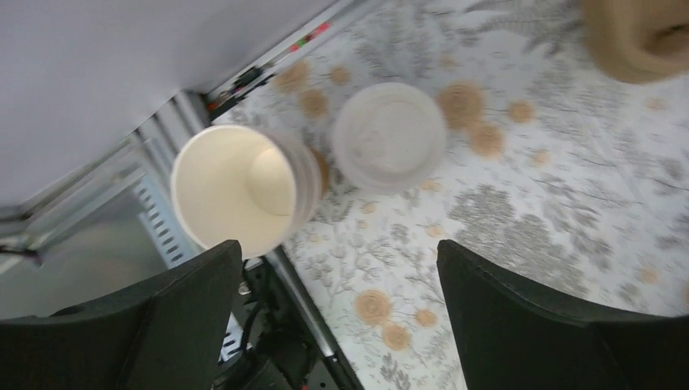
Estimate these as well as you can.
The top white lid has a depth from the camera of 11.6 inches.
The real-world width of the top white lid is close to 3.6 inches.
